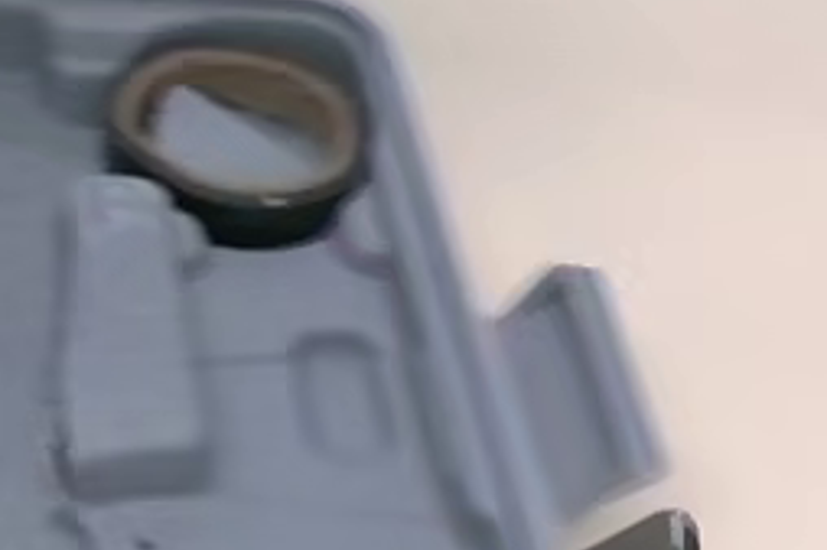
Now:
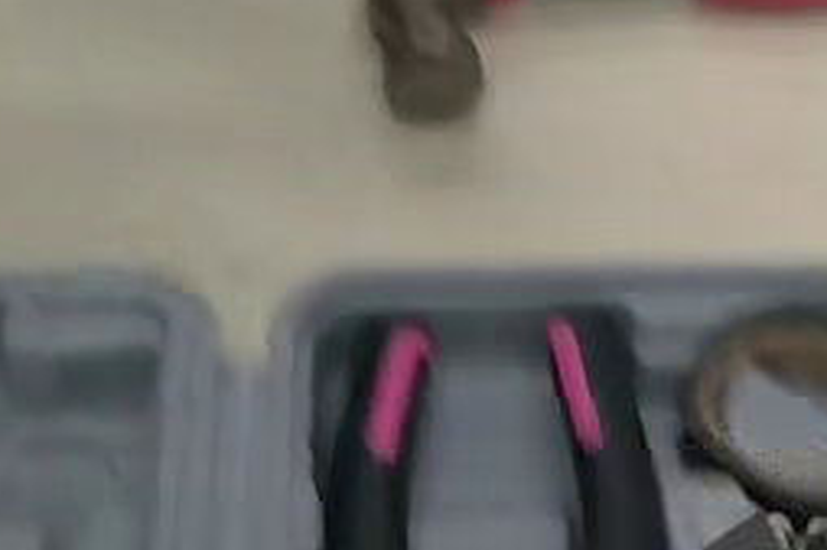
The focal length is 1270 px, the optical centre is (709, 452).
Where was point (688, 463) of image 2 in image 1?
[105, 166]
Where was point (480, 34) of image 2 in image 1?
out of view
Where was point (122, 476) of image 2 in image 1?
out of view
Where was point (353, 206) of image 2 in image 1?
out of view
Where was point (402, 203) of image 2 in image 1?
out of view
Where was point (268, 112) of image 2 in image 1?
out of view
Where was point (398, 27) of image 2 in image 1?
out of view
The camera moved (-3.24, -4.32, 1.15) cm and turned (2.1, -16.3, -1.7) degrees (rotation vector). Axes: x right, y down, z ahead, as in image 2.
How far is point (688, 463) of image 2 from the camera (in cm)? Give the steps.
In image 1: (105, 166)
Lens distortion: small
Corrected for the turn = (105, 166) rotated by (-2.1, 16.3, 1.7) degrees = (514, 226)
Parallax in y = 226 − 463 = -237 px
Pixels from centre = 226 − 452 = -226 px
Depth = (focal length × move down − pixels from centre × move ahead) / parallax = (1270 × (-4.32) − (-226) × 1.15) / (-237) = (-5486.4 − (-259.9)) / (-237) = -5226.5 / (-237) = 22.1 cm
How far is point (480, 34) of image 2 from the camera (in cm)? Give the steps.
In image 1: out of view, so can't triangulate
Depth by eye ≈ 29.4 cm
